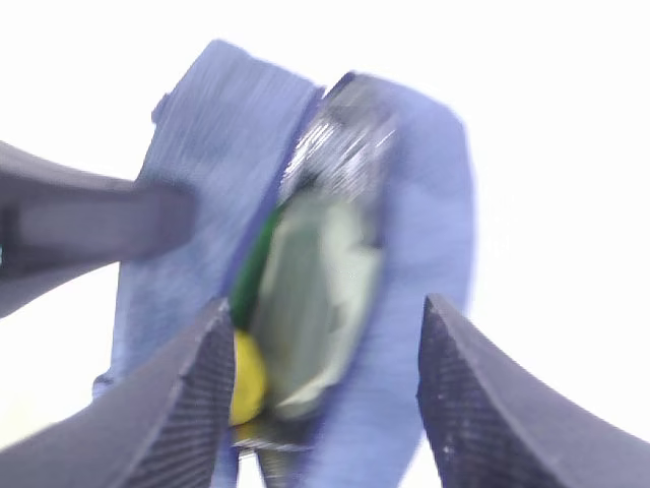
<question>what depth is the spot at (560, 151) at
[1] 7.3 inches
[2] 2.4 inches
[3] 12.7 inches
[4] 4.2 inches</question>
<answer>[3]</answer>
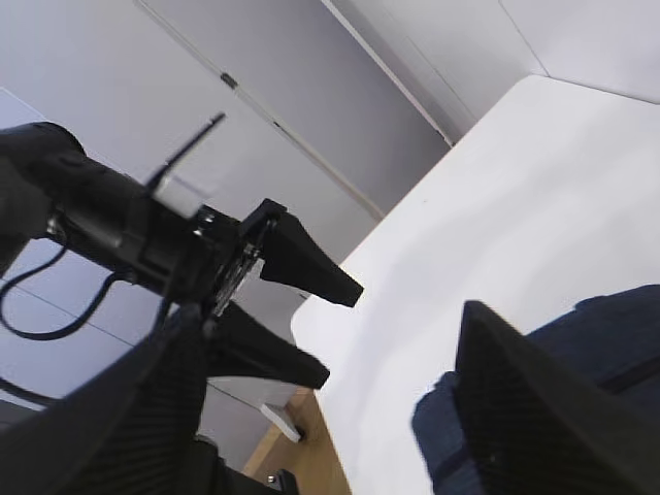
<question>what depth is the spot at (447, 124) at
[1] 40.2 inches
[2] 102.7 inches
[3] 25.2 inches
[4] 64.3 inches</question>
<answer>[4]</answer>
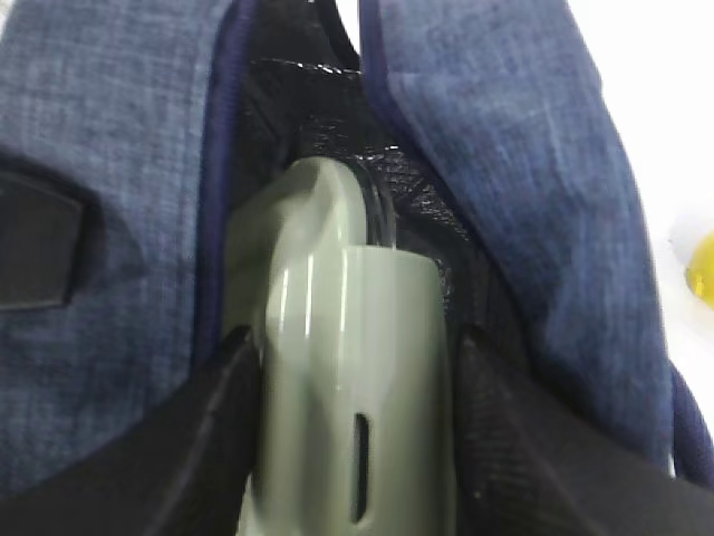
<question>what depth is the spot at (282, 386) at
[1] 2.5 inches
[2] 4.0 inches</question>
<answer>[2]</answer>
